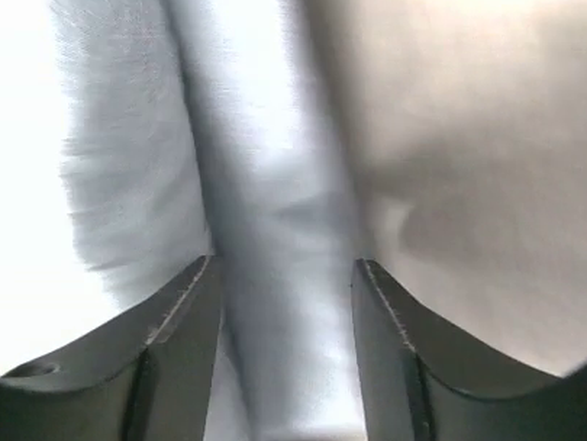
> Distance to the spot at pixel (335, 380) exceeds distance to the spot at pixel (281, 16) by how much? Use a full sentence.
The camera's distance to the spot at pixel (335, 380) is greater than its distance to the spot at pixel (281, 16) by 0.037 m.
> Let me know the depth of the spot at pixel (474, 405). Use a full sentence.
The spot at pixel (474, 405) is at a depth of 0.053 m.
> How far away from the viewer does the spot at pixel (265, 90) sit? Use a full sentence.
The distance from the camera to the spot at pixel (265, 90) comes out to 0.147 m.
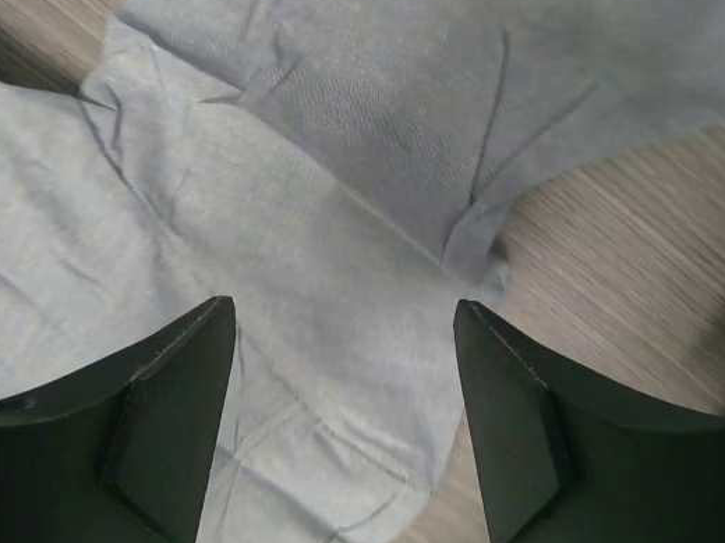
> Let me know the depth of the spot at pixel (703, 82). Use a full sentence.
The spot at pixel (703, 82) is at a depth of 0.171 m.
> How far away from the viewer does the spot at pixel (282, 358) sit? Use a full sentence.
The distance from the camera to the spot at pixel (282, 358) comes out to 0.227 m.
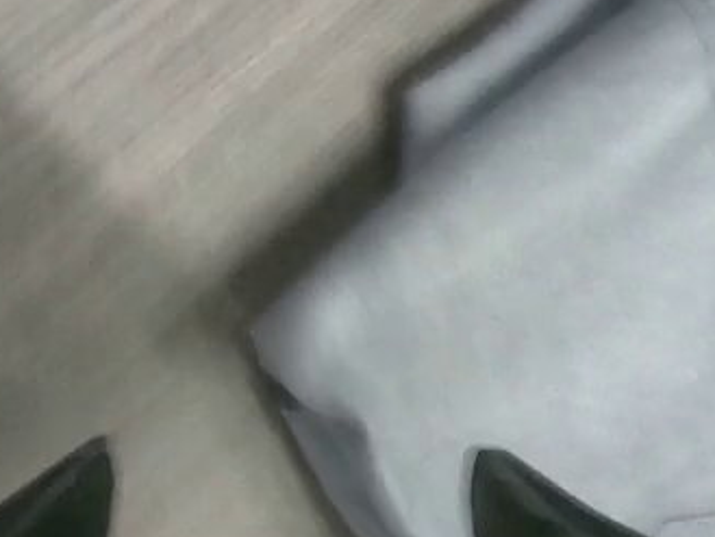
> Let me know the depth of the spot at pixel (679, 438). Use a full sentence.
The spot at pixel (679, 438) is at a depth of 0.227 m.
> How far away from the viewer does the spot at pixel (79, 216) sit? Use a full sentence.
The distance from the camera to the spot at pixel (79, 216) comes out to 0.153 m.
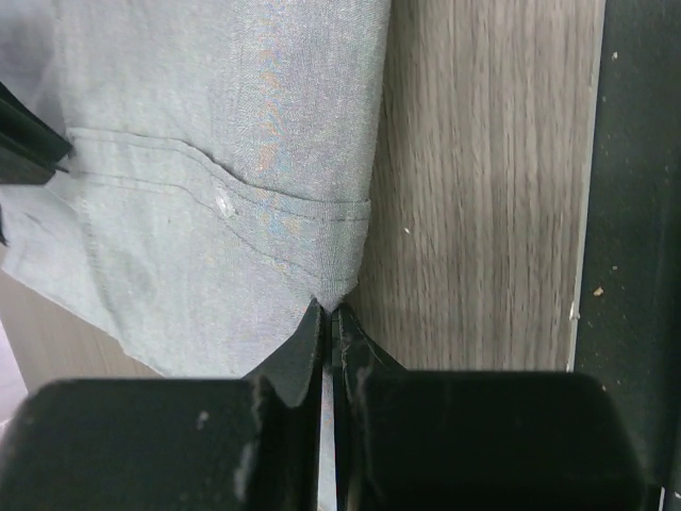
> Let me know the depth of the spot at pixel (173, 282). Use a full sentence.
The spot at pixel (173, 282) is at a depth of 0.243 m.
> How far away from the viewer does the spot at pixel (253, 224) sit? Use a full sentence.
The distance from the camera to the spot at pixel (253, 224) comes out to 0.186 m.
